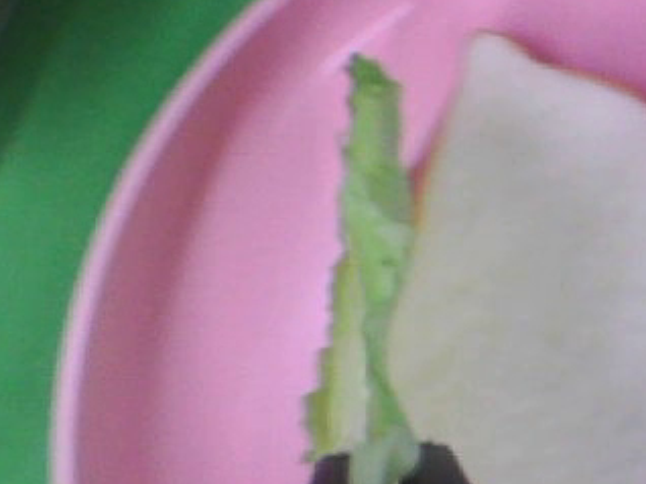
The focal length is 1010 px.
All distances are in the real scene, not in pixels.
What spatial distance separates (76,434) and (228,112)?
0.214 feet

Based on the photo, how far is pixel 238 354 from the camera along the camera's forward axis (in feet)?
0.672

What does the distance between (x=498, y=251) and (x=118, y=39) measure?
0.322 ft

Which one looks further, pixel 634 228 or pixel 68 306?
pixel 68 306

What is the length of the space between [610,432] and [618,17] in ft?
0.247

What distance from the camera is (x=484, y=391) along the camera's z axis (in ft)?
0.574

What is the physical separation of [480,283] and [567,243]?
16 mm

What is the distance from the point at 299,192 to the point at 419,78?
32mm

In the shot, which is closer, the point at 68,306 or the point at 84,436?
the point at 84,436

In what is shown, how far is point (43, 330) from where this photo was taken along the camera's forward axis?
0.744 feet

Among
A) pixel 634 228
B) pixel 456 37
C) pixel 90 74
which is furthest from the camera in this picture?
pixel 90 74

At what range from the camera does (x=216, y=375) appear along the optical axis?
0.205 m

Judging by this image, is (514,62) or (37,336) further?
(37,336)

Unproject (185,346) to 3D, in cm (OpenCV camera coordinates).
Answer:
(-2.7, 2.1, 20.2)

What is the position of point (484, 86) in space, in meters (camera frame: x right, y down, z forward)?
(0.029, -0.028, 0.181)

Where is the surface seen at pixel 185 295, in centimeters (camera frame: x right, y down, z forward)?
(-2.7, 1.1, 20.1)

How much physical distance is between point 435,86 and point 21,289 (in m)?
0.102

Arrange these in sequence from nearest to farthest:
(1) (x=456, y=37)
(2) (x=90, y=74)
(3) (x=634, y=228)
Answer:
(3) (x=634, y=228) < (1) (x=456, y=37) < (2) (x=90, y=74)

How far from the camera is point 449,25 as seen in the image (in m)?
0.193

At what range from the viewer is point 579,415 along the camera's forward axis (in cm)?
17.1

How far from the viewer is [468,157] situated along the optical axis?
18.0cm

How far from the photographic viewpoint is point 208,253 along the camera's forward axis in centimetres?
20.1

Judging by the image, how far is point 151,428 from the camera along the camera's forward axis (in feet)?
0.651
